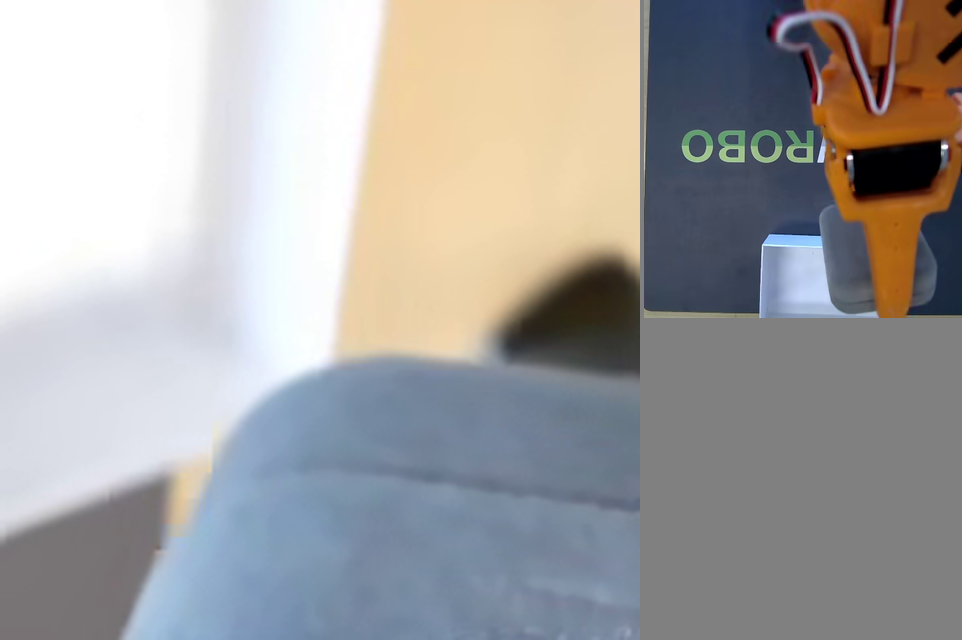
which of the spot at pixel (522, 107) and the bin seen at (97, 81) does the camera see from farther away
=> the spot at pixel (522, 107)
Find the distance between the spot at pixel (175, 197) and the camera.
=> 0.315 m
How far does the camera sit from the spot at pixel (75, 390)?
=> 0.277 m
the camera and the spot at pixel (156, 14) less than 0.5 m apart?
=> yep
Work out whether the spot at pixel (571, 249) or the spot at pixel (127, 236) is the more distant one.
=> the spot at pixel (571, 249)
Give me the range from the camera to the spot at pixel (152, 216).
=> 0.311 m
